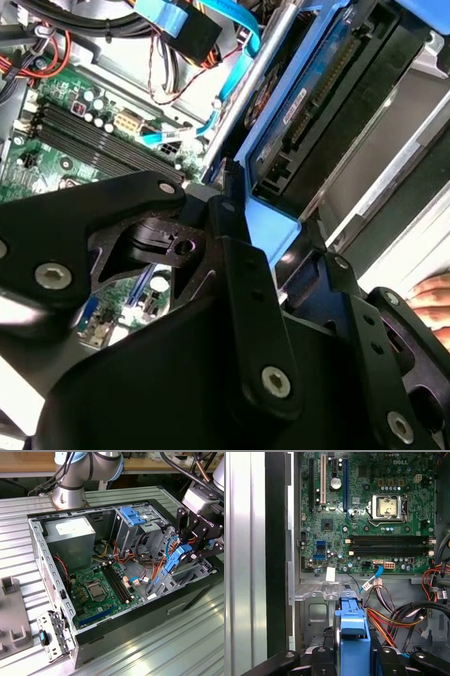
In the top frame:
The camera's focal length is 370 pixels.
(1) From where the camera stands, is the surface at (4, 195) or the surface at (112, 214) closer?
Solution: surface at (112, 214)
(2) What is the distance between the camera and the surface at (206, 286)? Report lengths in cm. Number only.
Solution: 9.5
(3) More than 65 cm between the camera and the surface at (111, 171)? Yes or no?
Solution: No.
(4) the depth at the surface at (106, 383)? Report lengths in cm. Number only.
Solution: 5.9
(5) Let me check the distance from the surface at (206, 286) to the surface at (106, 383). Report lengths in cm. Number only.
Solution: 4.0
